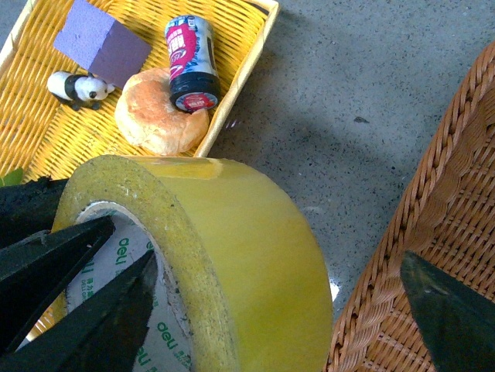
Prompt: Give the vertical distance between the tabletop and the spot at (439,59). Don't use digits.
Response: Zero centimetres

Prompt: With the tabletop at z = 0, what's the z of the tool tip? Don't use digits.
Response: Nineteen centimetres

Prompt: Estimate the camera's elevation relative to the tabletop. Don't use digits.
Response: Twenty-nine centimetres

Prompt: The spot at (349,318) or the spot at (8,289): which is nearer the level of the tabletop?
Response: The spot at (349,318)

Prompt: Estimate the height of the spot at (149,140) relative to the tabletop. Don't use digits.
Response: Five centimetres

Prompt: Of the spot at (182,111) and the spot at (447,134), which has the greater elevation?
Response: The spot at (447,134)

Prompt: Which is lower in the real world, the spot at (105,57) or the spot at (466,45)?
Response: The spot at (466,45)

